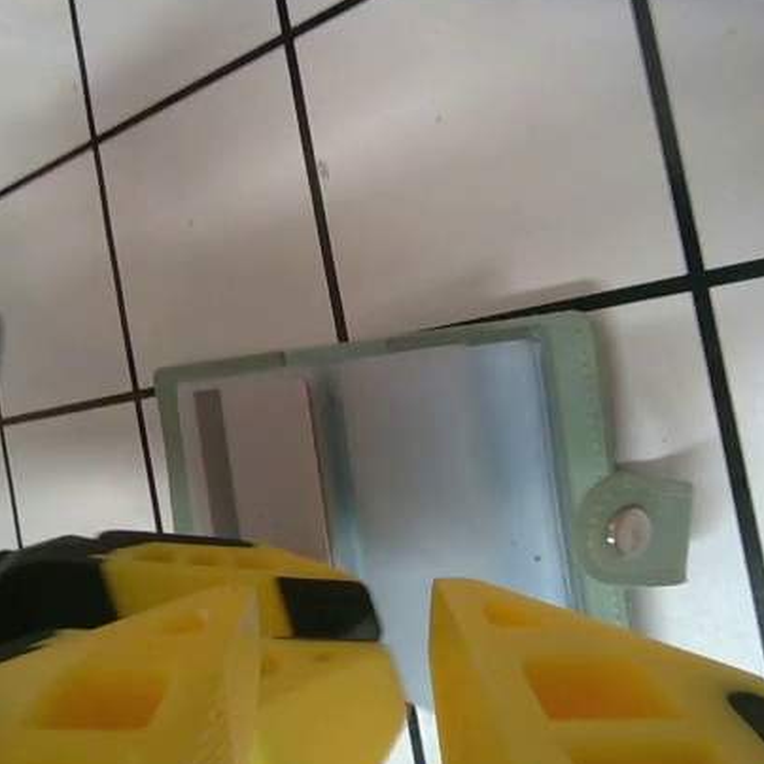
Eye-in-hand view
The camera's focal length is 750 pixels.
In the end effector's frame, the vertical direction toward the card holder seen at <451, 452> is down.
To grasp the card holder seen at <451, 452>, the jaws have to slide right.
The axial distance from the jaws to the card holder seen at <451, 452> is 10 cm.
